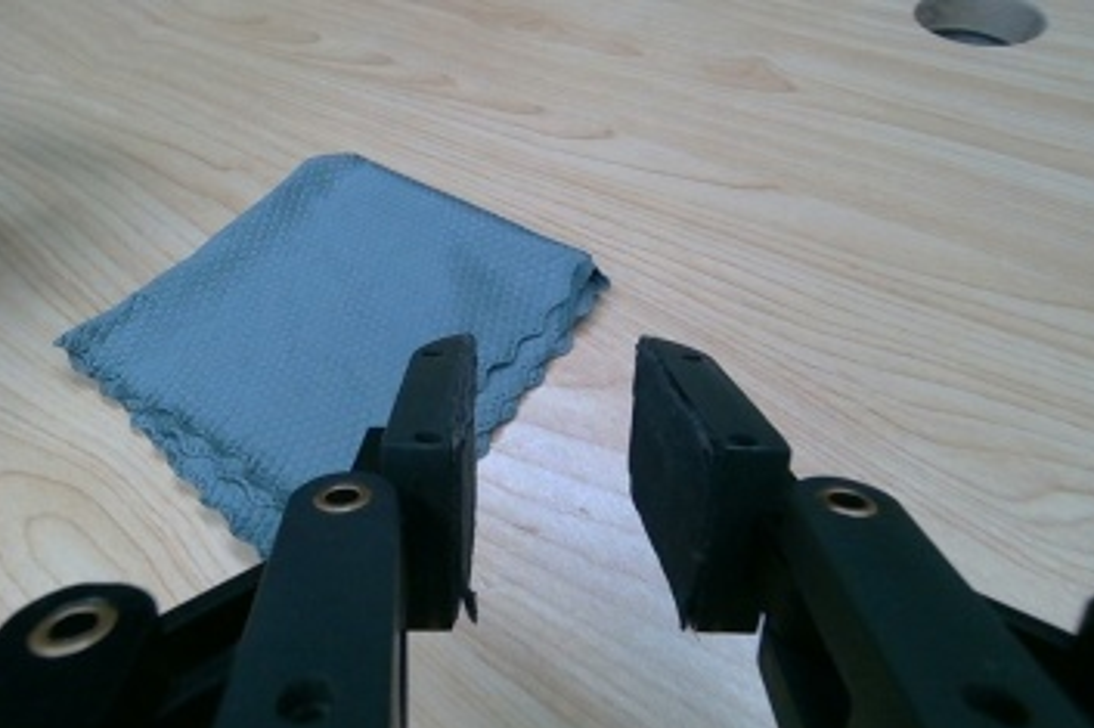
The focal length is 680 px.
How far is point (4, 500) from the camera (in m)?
0.183
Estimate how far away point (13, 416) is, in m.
0.201
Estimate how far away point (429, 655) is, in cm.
14.8
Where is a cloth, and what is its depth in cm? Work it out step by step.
Location: (249, 357)
Edges: (172, 466), (510, 224)
Size in the image = √((510 - 172)² + (466 - 224)²) = 416 px
Actual size ≈ 12.6 cm
Depth = focal length × actual size / size in the image = 680 × 12.6 / 416 = 20.6 cm
